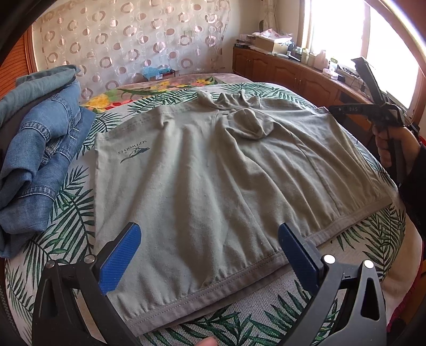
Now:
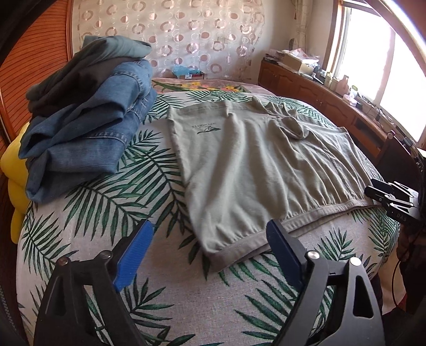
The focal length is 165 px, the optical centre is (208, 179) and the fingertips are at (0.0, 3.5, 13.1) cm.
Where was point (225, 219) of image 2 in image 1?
[131, 285]
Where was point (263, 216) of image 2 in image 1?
[179, 280]
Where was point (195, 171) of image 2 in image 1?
[106, 220]
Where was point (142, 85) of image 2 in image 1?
[46, 130]
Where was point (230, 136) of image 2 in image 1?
[154, 159]
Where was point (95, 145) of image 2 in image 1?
[24, 205]
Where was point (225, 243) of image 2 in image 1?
[125, 318]
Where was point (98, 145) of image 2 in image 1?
[25, 206]
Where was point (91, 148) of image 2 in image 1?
[21, 209]
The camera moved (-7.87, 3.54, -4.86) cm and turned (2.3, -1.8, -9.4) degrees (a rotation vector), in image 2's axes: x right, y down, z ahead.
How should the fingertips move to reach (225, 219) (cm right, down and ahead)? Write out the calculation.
Match in image 1: (131, 285)
Lens distortion: too large to triangulate
Depth ≈ 13.7 cm
Right of the camera = (x - centre x) * depth / focal length = (225 - 208) * 13.7 / 165 = 1.4 cm
Down from the camera = (y - centre y) * depth / focal length = (219 - 179) * 13.7 / 165 = 3.3 cm
From the fingertips = (right, down, depth) - fingertips = (1.4, 3.3, 13.7) - (0.0, 3.5, 13.1) = (1.4, -0.2, 0.6) cm
Would closing now pinch that exact spot? maybe
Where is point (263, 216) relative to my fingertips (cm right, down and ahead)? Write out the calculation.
Match in image 1: (179, 280)
Lens distortion: too large to triangulate
Depth ≈ 14.5 cm
Right of the camera ≈ 5.1 cm
Down from the camera ≈ 3.4 cm
From the fingertips = (right, down, depth) - fingertips = (5.1, 3.4, 14.5) - (0.0, 3.5, 13.1) = (5.1, -0.1, 1.4) cm
Would closing now pinch that exact spot? no
